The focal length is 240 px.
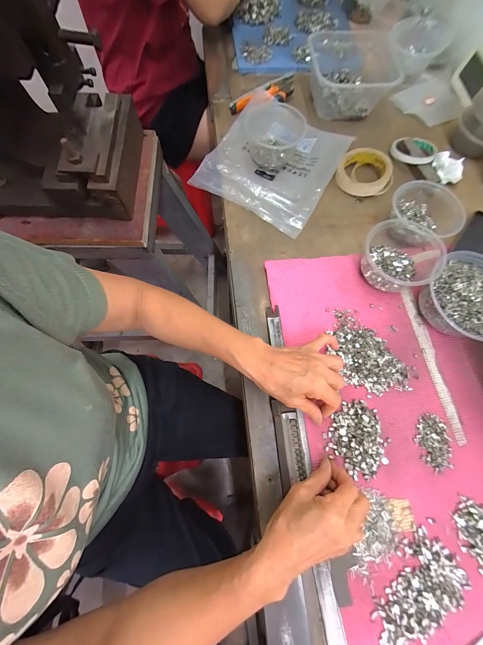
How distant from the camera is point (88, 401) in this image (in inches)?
10.02

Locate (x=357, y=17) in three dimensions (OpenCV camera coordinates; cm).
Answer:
(29.7, -77.9, 62.7)

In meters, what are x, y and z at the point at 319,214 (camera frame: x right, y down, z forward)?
(0.145, -0.202, 0.459)

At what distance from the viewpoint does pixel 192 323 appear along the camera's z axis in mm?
335

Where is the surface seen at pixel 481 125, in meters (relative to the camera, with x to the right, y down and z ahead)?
(0.458, -0.375, 0.467)

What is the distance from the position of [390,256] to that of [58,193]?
573mm

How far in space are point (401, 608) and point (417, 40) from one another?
1.054m

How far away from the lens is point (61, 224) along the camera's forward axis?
1.556 ft

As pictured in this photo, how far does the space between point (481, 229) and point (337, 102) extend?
16.17 inches

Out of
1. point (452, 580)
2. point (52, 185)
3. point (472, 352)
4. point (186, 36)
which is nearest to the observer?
point (452, 580)

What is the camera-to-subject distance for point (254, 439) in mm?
348

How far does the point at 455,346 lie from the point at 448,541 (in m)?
0.260

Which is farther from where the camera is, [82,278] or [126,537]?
[126,537]

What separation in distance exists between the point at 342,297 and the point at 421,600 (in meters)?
0.384

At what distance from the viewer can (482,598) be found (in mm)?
290

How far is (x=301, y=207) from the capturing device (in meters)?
0.464

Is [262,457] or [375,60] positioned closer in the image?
[262,457]

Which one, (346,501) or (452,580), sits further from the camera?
(452,580)

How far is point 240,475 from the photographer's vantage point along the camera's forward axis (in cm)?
95.1

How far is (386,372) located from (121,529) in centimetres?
51.5

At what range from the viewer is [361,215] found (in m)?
0.469

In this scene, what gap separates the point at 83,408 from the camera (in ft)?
0.813

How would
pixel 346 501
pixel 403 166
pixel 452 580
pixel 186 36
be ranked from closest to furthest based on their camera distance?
pixel 346 501, pixel 452 580, pixel 403 166, pixel 186 36
